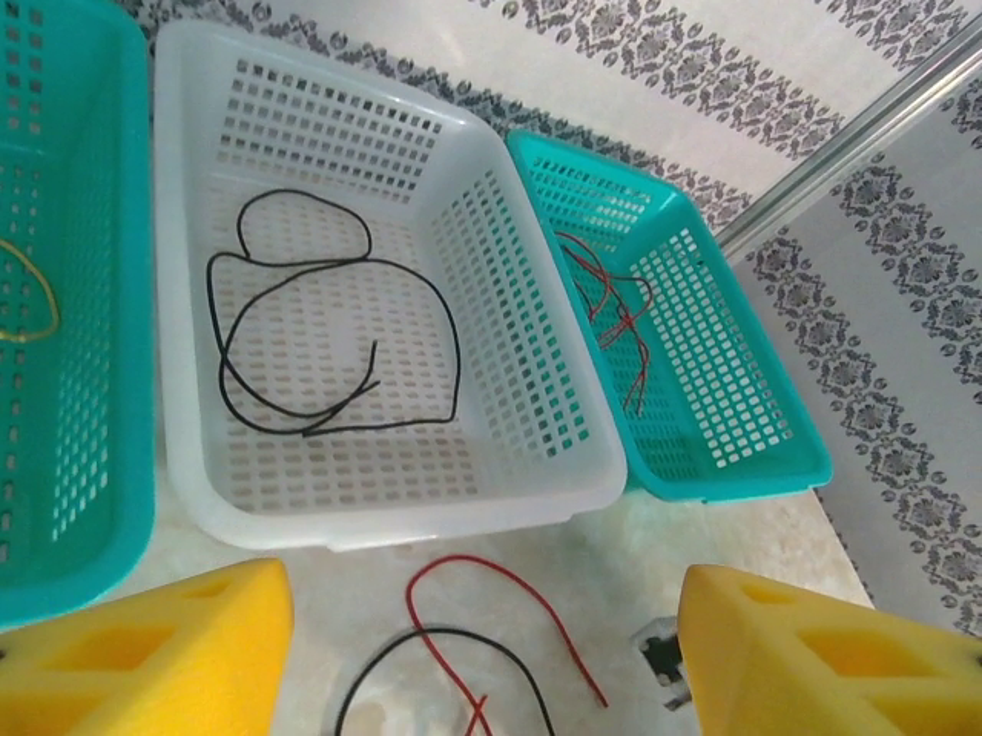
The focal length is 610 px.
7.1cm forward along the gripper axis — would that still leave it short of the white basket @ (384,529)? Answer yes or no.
yes
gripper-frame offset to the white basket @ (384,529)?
Move 0.046m to the left, 0.112m down and 0.145m forward.
